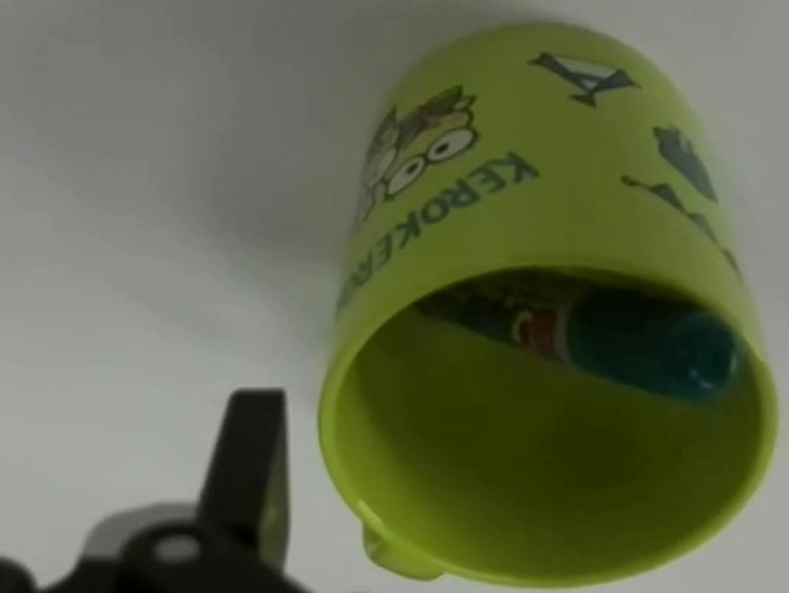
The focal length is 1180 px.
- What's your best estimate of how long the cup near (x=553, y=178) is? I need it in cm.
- 12.1 cm
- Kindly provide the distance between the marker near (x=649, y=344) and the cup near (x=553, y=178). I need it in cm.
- 3.6 cm
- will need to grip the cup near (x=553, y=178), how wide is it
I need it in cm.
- 7.5 cm
